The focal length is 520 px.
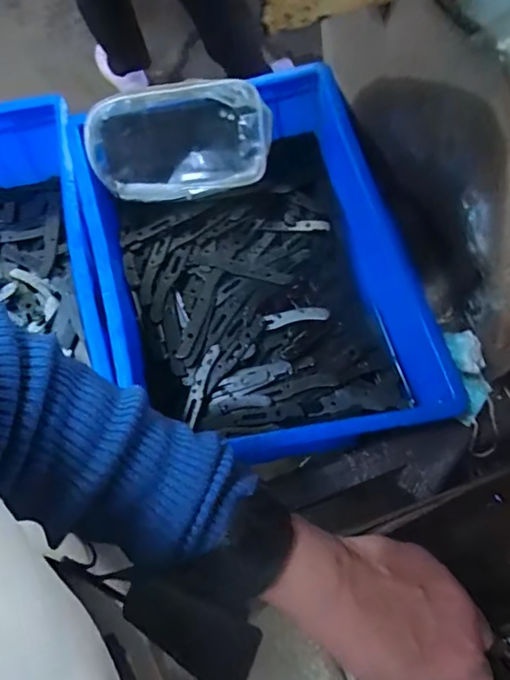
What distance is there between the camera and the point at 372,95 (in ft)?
1.68

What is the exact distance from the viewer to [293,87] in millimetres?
586

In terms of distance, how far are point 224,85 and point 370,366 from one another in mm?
336

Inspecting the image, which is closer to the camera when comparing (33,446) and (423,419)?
(33,446)

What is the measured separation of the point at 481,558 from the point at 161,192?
19.92 inches

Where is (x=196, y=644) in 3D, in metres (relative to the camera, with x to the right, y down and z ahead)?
(-0.029, 0.150, 0.253)

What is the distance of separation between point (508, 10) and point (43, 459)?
372 millimetres

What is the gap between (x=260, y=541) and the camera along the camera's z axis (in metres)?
0.27

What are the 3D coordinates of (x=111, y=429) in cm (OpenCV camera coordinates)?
(-7.1, 4.4, 25.5)

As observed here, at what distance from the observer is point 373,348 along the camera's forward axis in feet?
1.81

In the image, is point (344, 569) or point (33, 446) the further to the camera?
point (344, 569)

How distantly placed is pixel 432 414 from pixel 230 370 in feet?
0.69

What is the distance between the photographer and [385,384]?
1.799 feet

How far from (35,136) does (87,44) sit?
1.24 meters

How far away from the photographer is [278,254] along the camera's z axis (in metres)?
0.59

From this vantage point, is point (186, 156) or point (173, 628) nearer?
point (173, 628)

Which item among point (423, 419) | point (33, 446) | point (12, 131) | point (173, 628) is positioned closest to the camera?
point (33, 446)

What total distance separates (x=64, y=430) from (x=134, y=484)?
42 mm

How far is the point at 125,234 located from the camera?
58.9 cm

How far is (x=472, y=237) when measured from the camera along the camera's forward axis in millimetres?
412

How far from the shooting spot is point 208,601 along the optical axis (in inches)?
10.10

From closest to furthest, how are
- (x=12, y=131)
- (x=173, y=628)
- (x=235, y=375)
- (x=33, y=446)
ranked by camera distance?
(x=33, y=446)
(x=173, y=628)
(x=235, y=375)
(x=12, y=131)

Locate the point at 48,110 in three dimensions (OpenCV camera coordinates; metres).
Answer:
(-0.238, -0.266, 0.597)
